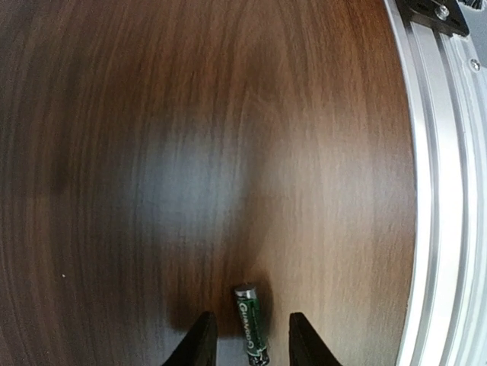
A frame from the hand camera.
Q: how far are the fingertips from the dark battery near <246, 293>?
17 millimeters

